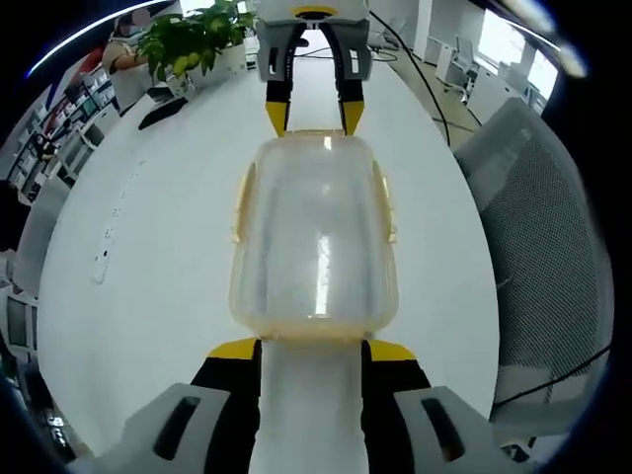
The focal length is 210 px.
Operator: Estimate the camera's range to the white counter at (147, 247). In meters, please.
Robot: 0.220 m.
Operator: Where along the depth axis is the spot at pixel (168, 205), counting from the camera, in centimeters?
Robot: 24.6 cm.
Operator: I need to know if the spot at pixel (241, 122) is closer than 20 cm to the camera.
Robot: No.
